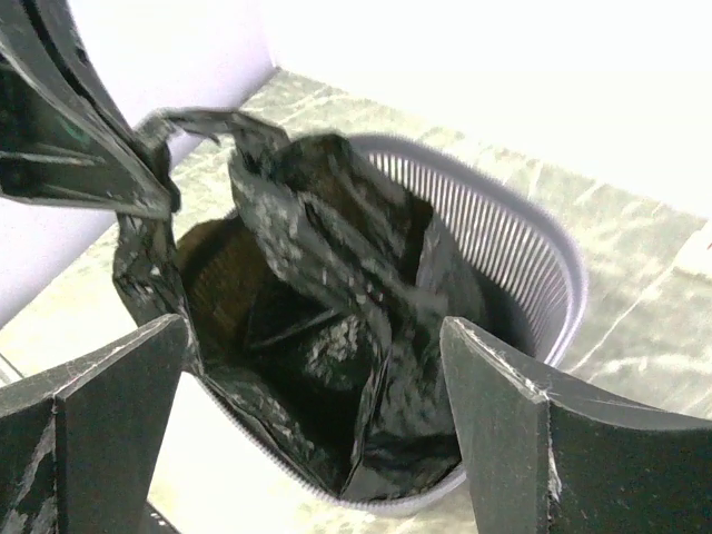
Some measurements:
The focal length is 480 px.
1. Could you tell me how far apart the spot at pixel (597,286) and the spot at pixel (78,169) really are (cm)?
61
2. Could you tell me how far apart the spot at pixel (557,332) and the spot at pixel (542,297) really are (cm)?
5
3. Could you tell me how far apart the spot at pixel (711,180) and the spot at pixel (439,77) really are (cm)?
40
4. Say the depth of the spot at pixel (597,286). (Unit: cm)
64
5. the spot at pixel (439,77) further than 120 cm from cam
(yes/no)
No
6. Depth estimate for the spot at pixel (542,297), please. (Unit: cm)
37
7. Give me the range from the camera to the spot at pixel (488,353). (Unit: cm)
11
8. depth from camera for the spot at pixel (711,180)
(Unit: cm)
64
